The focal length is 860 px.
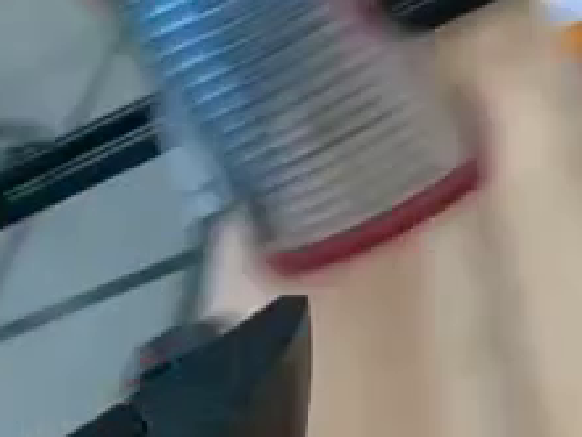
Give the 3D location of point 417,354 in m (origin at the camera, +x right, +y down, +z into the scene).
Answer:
(0.058, 0.061, 0.383)

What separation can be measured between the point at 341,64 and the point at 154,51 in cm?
9.0

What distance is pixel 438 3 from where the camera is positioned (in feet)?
1.907

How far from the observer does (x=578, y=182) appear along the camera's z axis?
403mm

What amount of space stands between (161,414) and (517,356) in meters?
0.298

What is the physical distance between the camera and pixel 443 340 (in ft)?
1.247

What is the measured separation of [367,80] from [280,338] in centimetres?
34.5

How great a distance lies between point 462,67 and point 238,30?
0.191m

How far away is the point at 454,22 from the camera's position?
0.586 m

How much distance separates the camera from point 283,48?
410 mm

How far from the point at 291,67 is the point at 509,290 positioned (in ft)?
0.491

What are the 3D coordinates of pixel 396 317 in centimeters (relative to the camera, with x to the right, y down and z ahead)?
(5.2, 4.7, 40.8)

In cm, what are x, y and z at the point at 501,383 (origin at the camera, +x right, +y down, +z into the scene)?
(8.7, 6.8, 34.5)

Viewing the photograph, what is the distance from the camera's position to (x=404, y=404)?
36.7 centimetres

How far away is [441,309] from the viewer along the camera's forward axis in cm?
39.5

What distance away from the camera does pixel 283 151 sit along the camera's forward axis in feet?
1.451

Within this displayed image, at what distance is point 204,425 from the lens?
0.072 m
